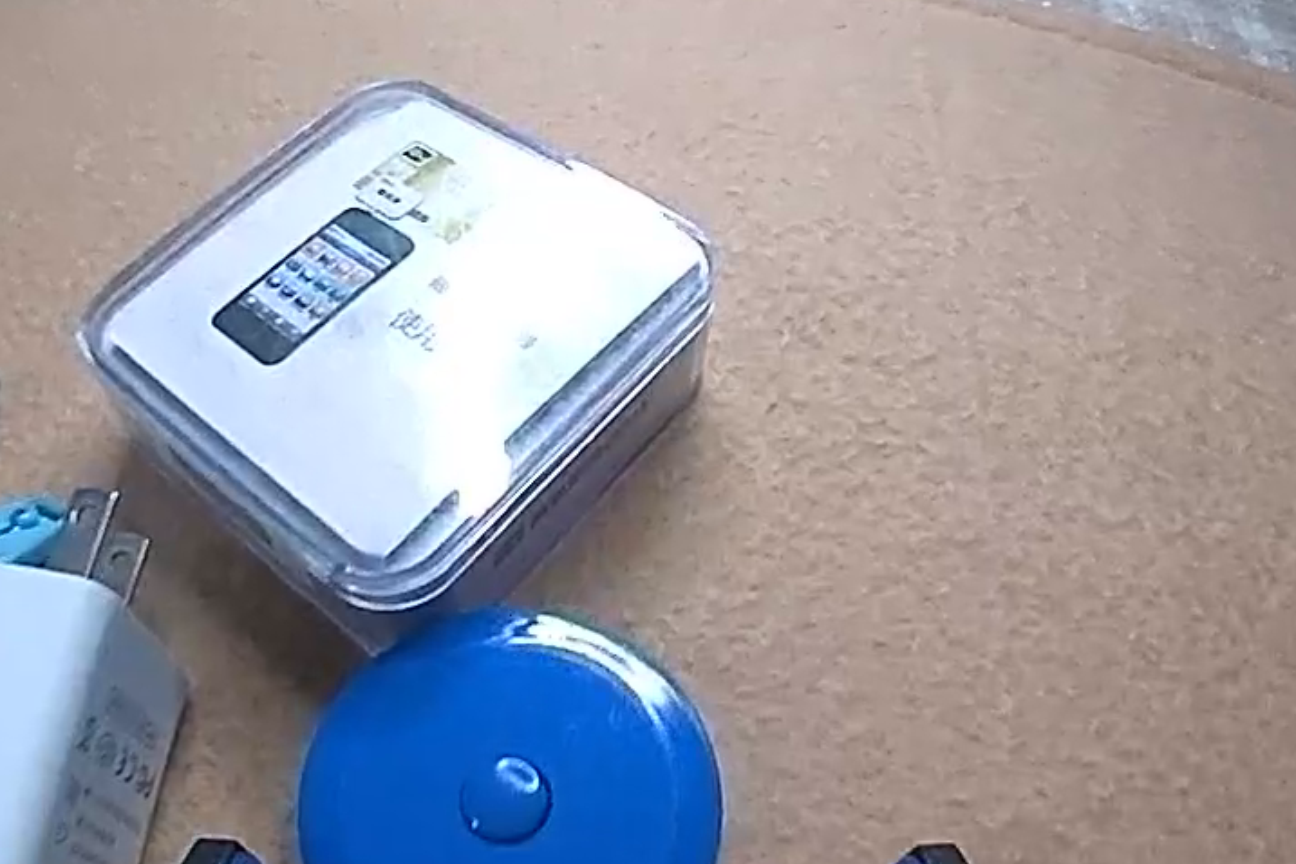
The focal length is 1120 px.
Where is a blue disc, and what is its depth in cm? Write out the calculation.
Position in the image: (510, 803)
Opposite edges: (299, 800), (719, 832)
Size in the image = sqrt((719 - 299)^2 + (832 - 800)^2) = 421 px
Real size ≈ 4.9 cm
Depth = focal length * real size / size in the image = 1120 * 4.9 / 421 = 13.0 cm
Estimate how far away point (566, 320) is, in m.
0.142
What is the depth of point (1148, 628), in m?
0.146
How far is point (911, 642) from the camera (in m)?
0.147
